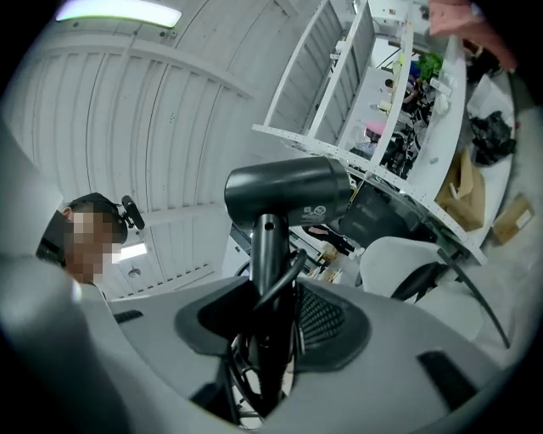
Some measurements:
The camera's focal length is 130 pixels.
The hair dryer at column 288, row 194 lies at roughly 11.6 cm from the camera.
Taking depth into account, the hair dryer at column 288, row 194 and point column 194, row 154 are 190.3 cm apart.
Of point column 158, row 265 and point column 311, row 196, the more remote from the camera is point column 158, row 265.
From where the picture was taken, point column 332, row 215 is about 12.4 cm away.
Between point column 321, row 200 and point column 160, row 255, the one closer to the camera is point column 321, row 200.
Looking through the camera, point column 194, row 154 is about 148.9 cm away.
